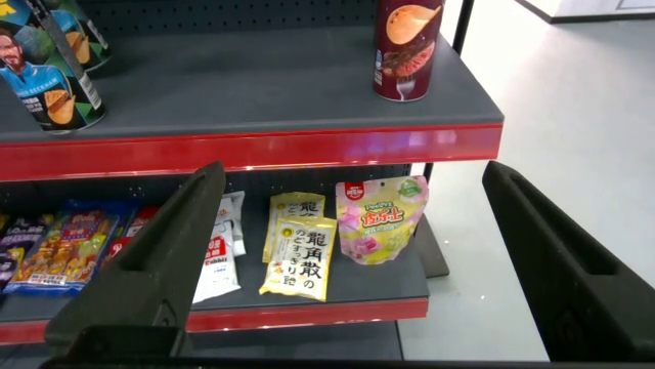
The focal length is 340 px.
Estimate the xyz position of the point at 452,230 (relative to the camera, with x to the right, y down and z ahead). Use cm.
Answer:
(57.6, 20.2, 149.6)

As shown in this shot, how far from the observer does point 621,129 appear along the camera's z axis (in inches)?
78.06

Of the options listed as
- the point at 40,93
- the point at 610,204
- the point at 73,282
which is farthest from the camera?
the point at 610,204

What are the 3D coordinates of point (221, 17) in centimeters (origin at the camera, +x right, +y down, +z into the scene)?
(-17.1, -27.8, 55.3)

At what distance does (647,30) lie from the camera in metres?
2.812

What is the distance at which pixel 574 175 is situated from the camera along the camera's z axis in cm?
175.2

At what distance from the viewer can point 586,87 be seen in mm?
2269

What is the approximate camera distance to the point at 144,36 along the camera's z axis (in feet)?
1.836

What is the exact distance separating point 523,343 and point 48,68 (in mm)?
1438

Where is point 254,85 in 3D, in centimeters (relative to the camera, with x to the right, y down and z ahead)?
(-8.9, -12.7, 42.5)

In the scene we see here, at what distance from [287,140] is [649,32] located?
389.6cm

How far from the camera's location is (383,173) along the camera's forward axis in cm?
79.4

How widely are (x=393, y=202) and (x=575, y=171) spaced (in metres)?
1.630

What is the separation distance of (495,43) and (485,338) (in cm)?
239.4

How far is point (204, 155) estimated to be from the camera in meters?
0.350

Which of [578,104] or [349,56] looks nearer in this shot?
[349,56]

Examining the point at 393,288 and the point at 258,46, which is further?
the point at 393,288

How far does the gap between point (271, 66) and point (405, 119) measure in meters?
0.217

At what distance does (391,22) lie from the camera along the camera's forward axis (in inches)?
12.95

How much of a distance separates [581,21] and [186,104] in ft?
12.786

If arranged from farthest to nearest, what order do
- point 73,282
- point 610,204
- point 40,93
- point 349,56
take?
point 610,204, point 73,282, point 349,56, point 40,93

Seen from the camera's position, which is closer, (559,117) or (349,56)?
(349,56)

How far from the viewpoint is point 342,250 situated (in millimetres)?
756
